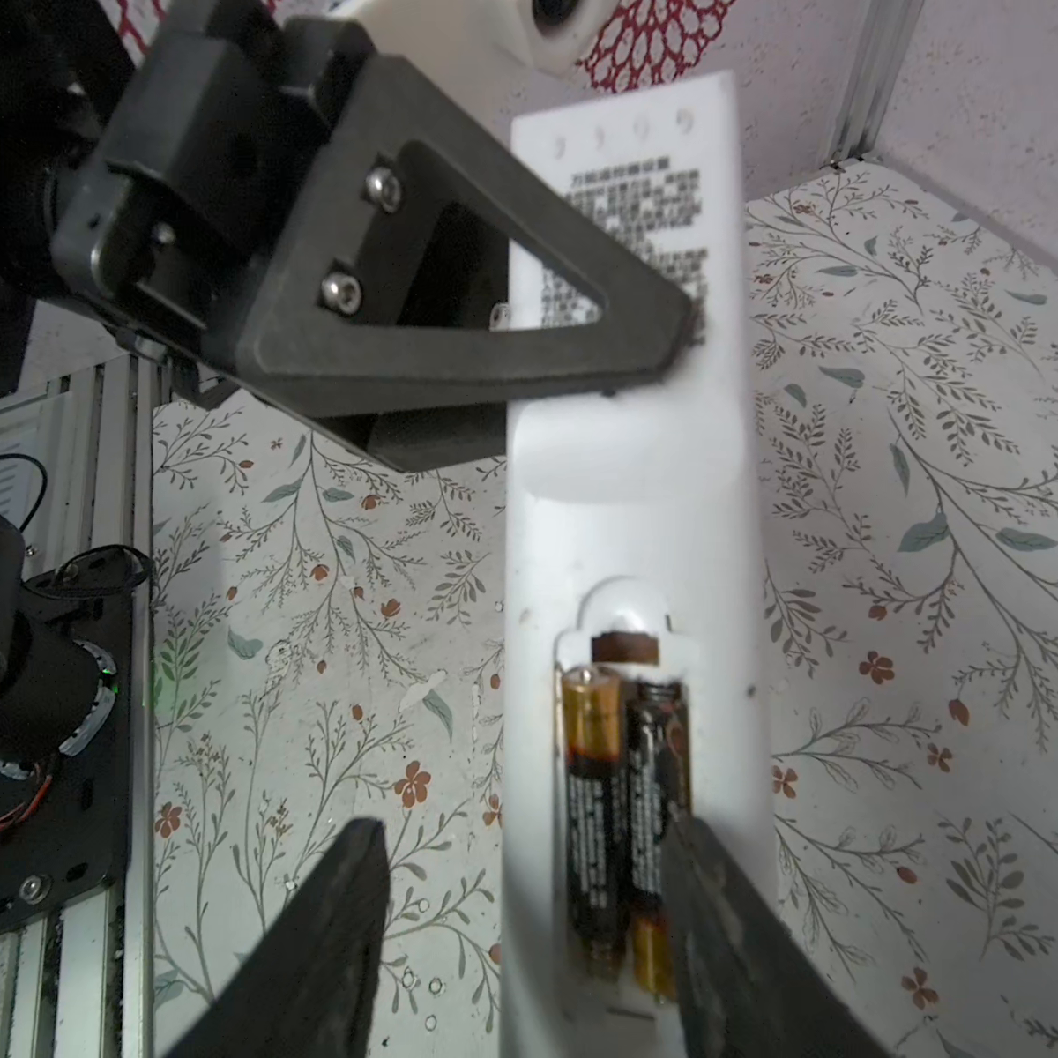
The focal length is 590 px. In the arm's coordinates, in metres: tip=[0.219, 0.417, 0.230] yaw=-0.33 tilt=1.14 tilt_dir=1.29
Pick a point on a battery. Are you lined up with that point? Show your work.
Battery: at (595, 787)
Spot straight below the gripper: (526, 860)
Error right in the image ≈ 0.013 m
Error up in the image ≈ 0.009 m
Image right, in the arm's axes = (cos(yaw), sin(yaw)) = (cos(-0.33), sin(-0.33)) = (0.946, -0.324)
Image up, in the arm's axes = (-sin(yaw), cos(yaw)) = (0.324, 0.946)
Move = error right · image right + error up · image up = 0.013 · (0.946, -0.324) + 0.009 · (0.324, 0.946) = (0.015, 0.004) m
Goal = tip + move = (0.219, 0.417) + (0.015, 0.004) = (0.234, 0.421) m
Length of the move = √(0.015² + 0.004²) = 0.016 m
Lined up (within 0.02 m)? 0.016 < 0.02, so yes
